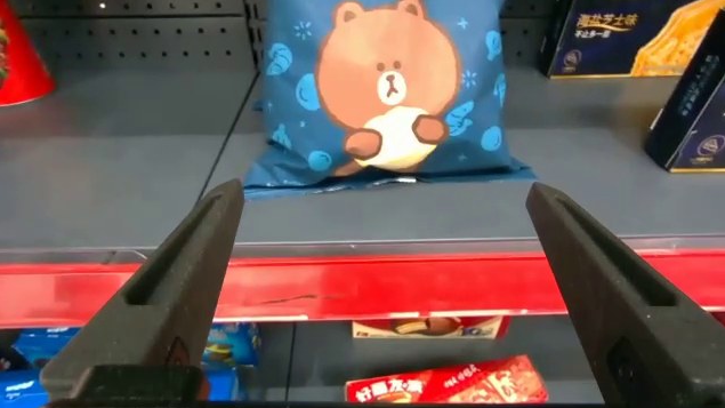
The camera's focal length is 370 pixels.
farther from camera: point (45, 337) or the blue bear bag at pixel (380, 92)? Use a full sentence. Of the two, point (45, 337) and the blue bear bag at pixel (380, 92), the farther is point (45, 337).
